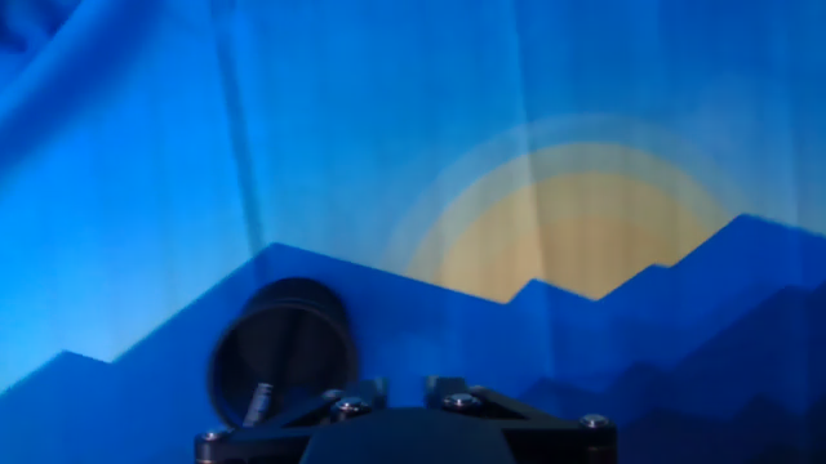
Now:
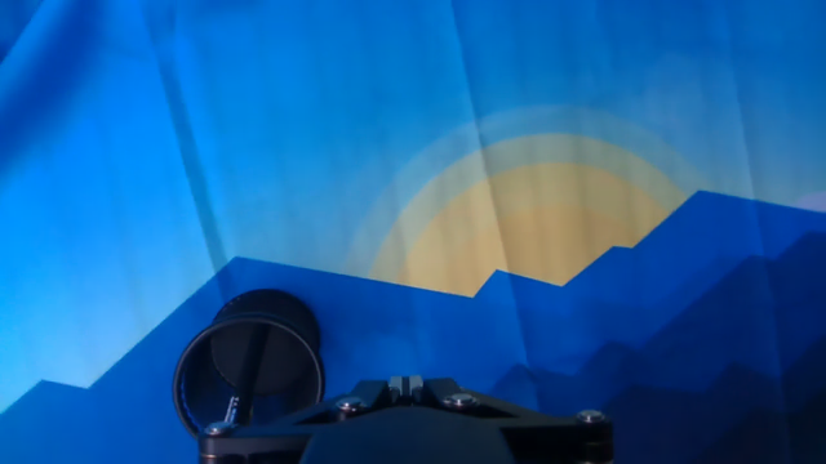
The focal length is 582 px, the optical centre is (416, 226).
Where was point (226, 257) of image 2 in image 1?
[264, 242]
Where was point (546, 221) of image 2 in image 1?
[586, 232]
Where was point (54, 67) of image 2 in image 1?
[108, 37]
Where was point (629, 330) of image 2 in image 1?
[660, 350]
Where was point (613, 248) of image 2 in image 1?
[652, 265]
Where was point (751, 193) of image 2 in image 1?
[795, 221]
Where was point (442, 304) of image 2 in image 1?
[474, 308]
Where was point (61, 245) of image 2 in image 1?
[99, 217]
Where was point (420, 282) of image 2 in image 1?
[454, 284]
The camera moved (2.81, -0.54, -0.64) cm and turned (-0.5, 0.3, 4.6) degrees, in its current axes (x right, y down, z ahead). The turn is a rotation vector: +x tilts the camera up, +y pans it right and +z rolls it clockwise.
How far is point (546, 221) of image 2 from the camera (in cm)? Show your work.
In image 1: (586, 232)
Lens distortion: small
With the camera's turn undone = (586, 232) rotated by (0.5, -0.3, -4.6) degrees = (582, 213)
Shift in x = 582 - 546 = 36 px
Pixels from centre = 582 - 416 = 166 px
Depth = (focal length * move right - pixels from centre * move ahead) / shift = (582 * 2.81 - 166 * (-0.64)) / 36 = (1635.42 - (-106.24)) / 36 = 1741.66 / 36 = 48.4 cm
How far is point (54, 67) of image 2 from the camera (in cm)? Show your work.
In image 1: (108, 37)
Lens distortion: small
With the camera's turn undone = (108, 37) rotated by (0.5, -0.3, -4.6) degrees = (89, 56)
Shift in x = 89 - 54 = 35 px
Pixels from centre = 89 - 416 = -327 px
Depth = (focal length * move right - pixels from centre * move ahead) / shift = (582 * 2.81 - (-327) * (-0.64)) / 35 = (1635.42 - 209.28) / 35 = 1426.14 / 35 = 40.7 cm
